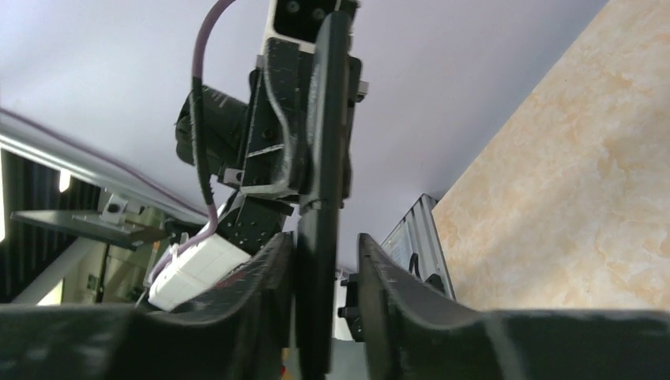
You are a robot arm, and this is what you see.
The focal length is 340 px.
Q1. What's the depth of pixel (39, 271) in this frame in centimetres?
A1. about 354.0 cm

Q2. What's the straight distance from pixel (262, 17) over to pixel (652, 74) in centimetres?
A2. about 51.2 cm

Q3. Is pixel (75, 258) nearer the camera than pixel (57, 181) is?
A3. no

